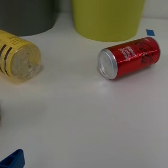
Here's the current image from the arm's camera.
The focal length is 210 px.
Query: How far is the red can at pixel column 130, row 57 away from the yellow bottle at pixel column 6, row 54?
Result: 7.4 in
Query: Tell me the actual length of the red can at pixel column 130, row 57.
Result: 4.6 in
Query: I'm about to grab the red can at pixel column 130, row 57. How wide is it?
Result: 2.0 in
